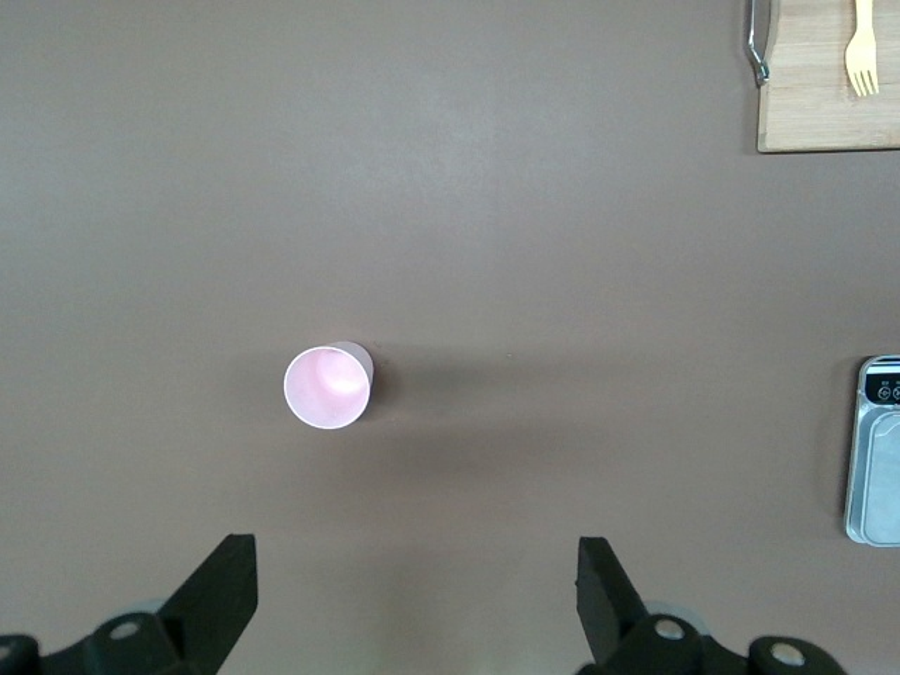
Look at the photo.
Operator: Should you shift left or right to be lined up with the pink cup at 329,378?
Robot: Left, no doubt.
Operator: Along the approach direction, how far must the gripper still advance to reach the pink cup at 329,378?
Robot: About 15.7 inches, forward only.
